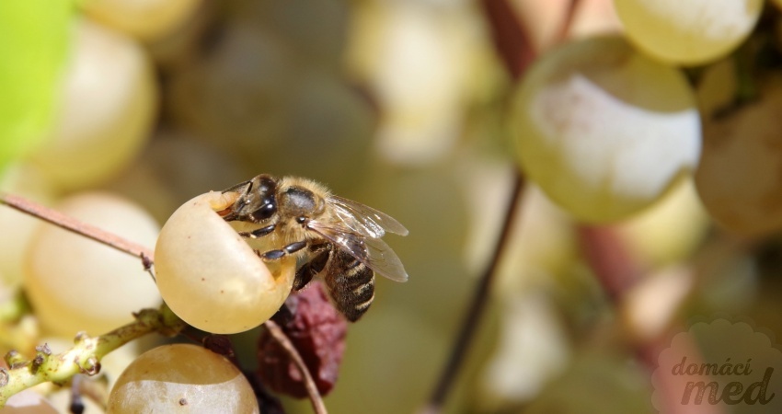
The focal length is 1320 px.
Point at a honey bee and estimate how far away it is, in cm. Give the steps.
Pixel: (319, 236)
Endpoints: (231, 187), (404, 281)
Apparent size = √((404 − 231)² + (281 − 187)²) = 197 px
Physical size ≈ 1.4 cm
Depth = focal length × physical size ÷ apparent size = 1320 × 1.4 ÷ 197 = 9.4 cm
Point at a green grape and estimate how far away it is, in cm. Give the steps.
Pixel: (603, 127)
Endpoints: (515, 94), (695, 164)
Apparent size = √((695 − 515)² + (164 − 94)²) = 193 px
Physical size ≈ 1.5 cm
Depth = focal length × physical size ÷ apparent size = 1320 × 1.5 ÷ 193 = 10.3 cm
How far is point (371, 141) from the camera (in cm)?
12.8
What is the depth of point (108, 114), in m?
0.107
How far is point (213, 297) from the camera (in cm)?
7.4
